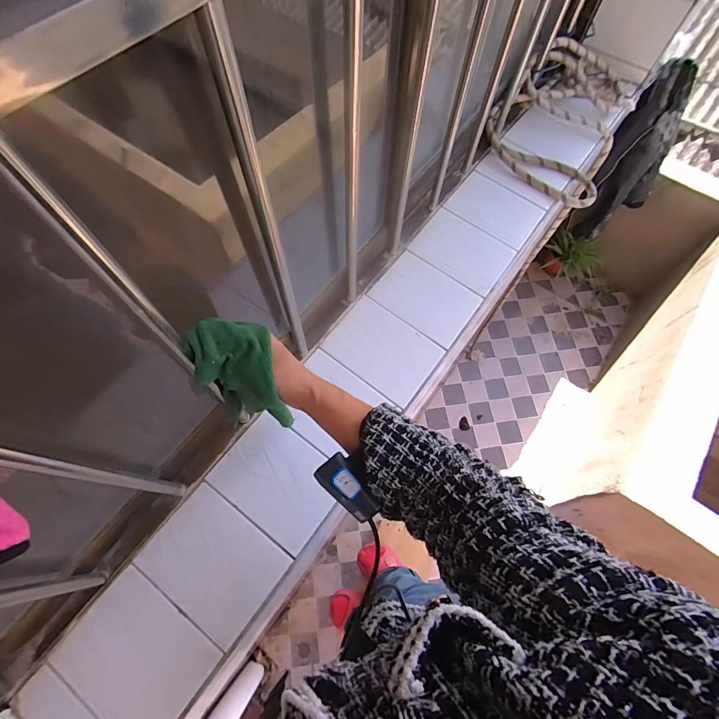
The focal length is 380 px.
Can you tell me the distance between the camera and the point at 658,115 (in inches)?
47.57

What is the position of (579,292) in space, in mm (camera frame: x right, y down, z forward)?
(1104, -337, 1893)

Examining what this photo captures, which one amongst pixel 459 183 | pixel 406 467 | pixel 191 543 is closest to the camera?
pixel 406 467

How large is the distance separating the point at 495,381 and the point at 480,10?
145.3 centimetres

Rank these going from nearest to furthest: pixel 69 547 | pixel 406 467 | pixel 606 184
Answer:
pixel 406 467, pixel 69 547, pixel 606 184

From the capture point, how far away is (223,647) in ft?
1.61

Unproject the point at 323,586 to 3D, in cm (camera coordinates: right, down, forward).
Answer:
(-13.0, 82.1, 136.5)

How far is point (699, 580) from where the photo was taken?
3.547 ft

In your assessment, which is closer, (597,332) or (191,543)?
(191,543)

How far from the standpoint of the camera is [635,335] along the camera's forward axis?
1.70m

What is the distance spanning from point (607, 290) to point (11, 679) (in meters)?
2.32

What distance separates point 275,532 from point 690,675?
1.630 feet

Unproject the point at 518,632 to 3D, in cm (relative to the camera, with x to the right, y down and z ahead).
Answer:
(9.1, 15.7, 21.8)

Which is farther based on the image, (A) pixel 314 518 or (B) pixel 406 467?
(A) pixel 314 518

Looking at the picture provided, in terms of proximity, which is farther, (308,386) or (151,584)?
(151,584)

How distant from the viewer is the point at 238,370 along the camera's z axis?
38.6 cm

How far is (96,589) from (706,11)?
1.57 metres

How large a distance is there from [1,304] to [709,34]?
1.42 m

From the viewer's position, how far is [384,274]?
0.73 meters

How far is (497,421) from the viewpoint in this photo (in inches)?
65.63

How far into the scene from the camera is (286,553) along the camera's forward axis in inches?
21.19

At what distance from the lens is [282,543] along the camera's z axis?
0.54 m

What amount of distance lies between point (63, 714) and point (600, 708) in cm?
62.1
